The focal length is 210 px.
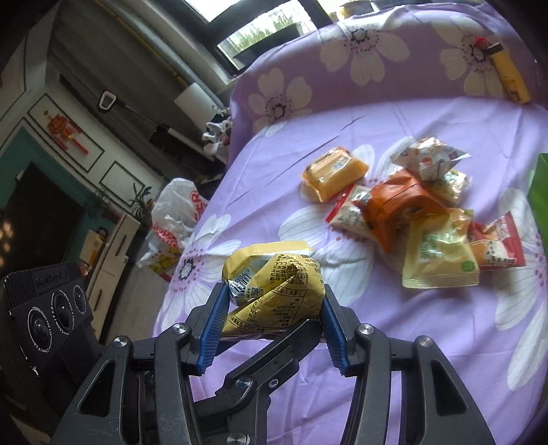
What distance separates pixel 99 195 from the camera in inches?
60.22

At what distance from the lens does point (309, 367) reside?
0.591 feet

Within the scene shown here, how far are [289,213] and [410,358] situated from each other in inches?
10.72

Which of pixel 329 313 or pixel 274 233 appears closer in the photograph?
pixel 329 313

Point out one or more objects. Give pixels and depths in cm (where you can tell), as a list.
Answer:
- purple flowered cloth (457, 325)
- crumpled yellow snack packet (274, 283): 9.8 cm

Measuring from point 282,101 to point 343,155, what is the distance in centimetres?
35.9

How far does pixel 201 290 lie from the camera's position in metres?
0.33

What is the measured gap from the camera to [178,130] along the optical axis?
3.839 ft

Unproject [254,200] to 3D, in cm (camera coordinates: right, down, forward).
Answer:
(-3.3, -6.2, 38.3)

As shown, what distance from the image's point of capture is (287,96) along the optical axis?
49.6 cm

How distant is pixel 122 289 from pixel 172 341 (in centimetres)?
216.0

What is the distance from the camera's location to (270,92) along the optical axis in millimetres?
509

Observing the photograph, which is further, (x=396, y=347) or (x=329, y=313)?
(x=329, y=313)

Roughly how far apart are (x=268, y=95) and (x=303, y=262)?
591mm

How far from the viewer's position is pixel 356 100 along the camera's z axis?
38.9 cm

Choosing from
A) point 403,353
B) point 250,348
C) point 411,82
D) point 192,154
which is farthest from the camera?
point 192,154

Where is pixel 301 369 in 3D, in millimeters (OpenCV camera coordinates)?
(30, 139, 182)

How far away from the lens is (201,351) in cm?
6.9
